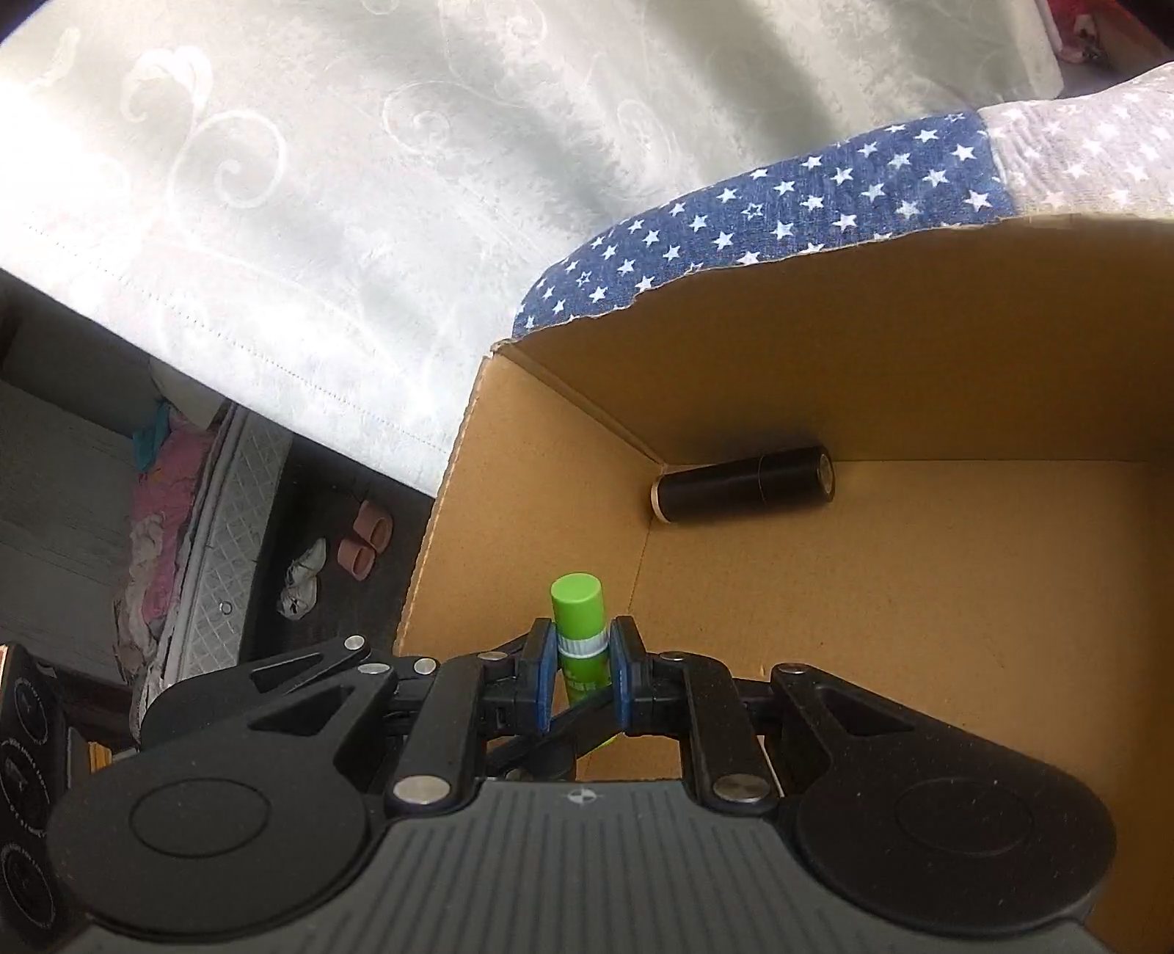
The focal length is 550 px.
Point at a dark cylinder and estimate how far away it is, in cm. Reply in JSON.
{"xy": [800, 475], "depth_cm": 19.5}
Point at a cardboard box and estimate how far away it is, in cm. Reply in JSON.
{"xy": [984, 382], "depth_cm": 12.4}
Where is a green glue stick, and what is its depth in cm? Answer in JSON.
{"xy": [577, 594], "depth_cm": 12.1}
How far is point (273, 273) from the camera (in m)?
0.275
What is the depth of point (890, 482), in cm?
18.4
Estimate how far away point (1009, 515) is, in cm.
14.9
